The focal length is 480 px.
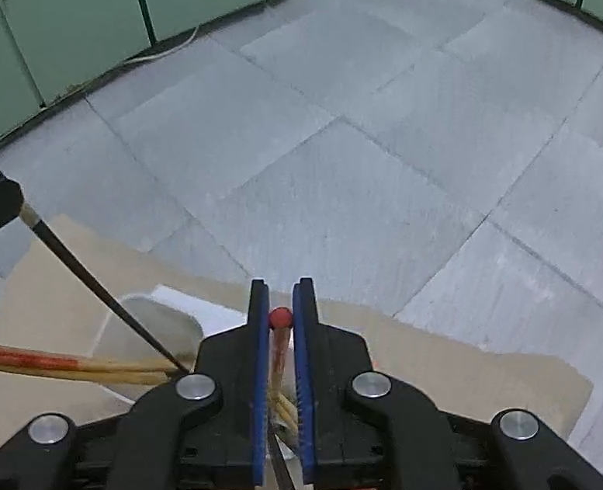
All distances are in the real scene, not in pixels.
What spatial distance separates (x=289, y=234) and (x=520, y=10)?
1.368 metres

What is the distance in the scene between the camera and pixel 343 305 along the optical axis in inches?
17.22

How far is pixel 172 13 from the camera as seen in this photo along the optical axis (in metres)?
1.413

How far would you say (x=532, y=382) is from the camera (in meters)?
0.385

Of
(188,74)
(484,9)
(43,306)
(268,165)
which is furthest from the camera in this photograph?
(484,9)

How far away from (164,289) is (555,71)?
155.8 cm

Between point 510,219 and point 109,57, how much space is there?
1.289 meters

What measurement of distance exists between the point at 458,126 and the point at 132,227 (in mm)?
916

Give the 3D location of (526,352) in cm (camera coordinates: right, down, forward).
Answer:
(46.8, 23.7, 90.6)

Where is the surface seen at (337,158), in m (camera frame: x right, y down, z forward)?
(0.093, -0.223, 1.216)

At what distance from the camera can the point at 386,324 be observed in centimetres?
42.5

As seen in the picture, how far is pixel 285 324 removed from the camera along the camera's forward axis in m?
0.122

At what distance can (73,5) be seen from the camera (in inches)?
45.44

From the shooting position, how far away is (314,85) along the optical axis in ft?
4.522

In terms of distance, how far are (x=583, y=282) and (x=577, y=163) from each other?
0.381m

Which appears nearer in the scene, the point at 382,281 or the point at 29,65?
the point at 382,281

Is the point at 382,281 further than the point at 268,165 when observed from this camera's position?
No

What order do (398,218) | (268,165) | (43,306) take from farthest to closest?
(268,165), (398,218), (43,306)

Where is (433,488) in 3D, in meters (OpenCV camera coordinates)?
(0.020, 0.037, 0.063)

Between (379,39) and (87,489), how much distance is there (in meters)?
1.640

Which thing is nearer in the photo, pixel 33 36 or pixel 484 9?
pixel 33 36

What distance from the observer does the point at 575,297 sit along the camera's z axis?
3.146 ft

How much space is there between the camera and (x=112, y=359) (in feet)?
0.977
